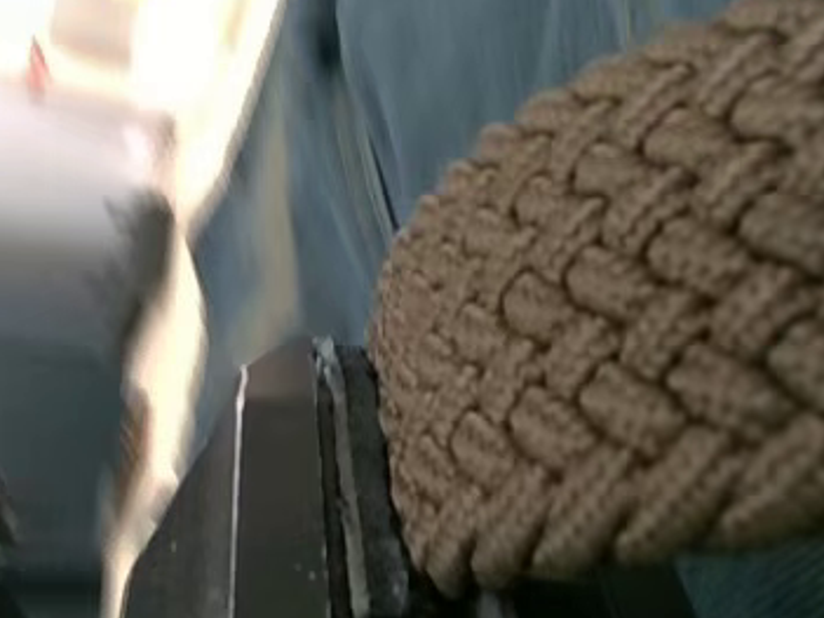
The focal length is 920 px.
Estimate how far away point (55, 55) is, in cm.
86.2
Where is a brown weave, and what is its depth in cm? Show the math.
Location: (745, 294)
Opposite edges: (703, 26), (767, 541)
Size in the image = sqrt((767 - 703)^2 + (541 - 26)^2) = 519 px
Actual size: about 3.3 cm
Distance from the camera = focal length * actual size / size in the image = 920 * 3.3 / 519 = 5.8 cm
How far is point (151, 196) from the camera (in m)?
0.826
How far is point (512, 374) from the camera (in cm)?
6.0
